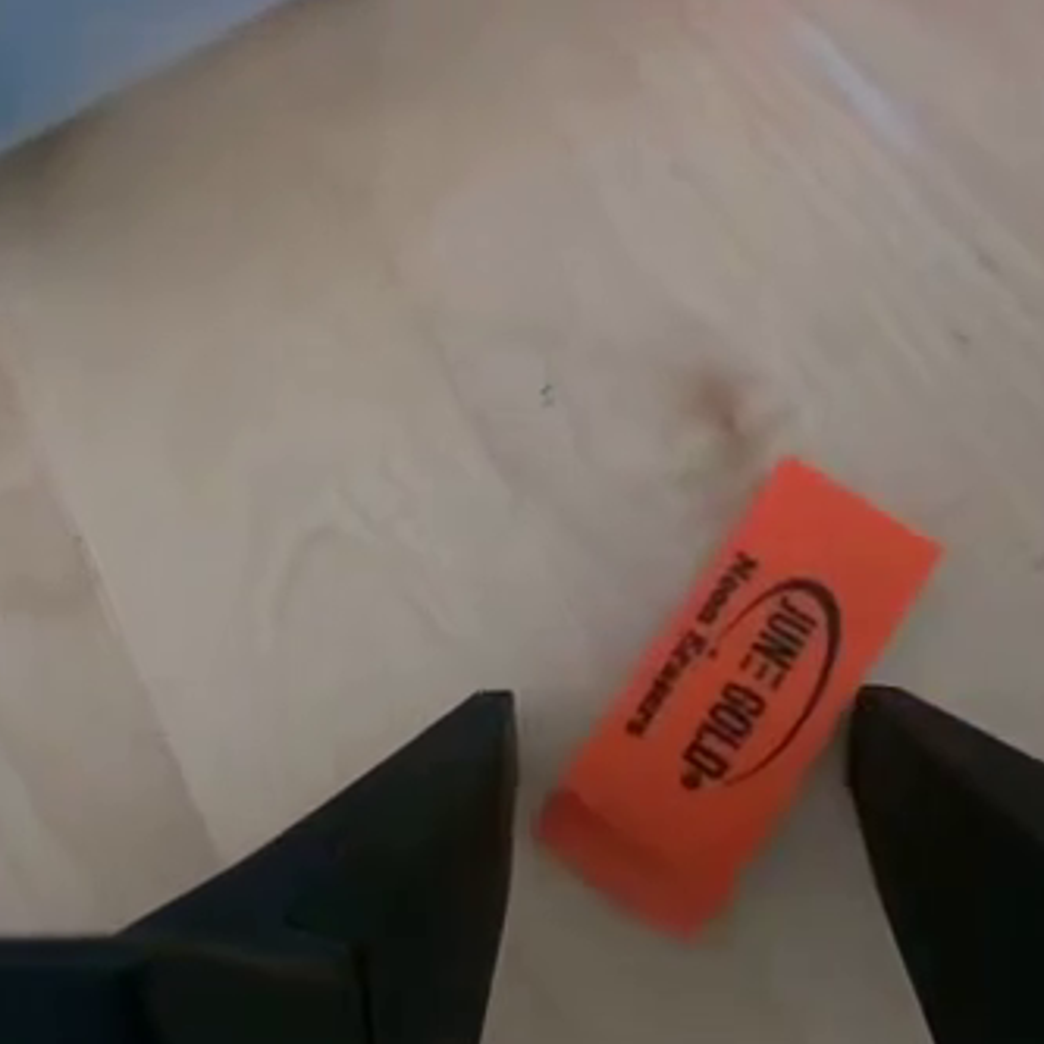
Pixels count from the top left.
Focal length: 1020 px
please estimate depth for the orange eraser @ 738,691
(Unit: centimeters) 10.3
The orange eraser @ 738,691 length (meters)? 0.049
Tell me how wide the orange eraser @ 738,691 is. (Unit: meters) 0.020
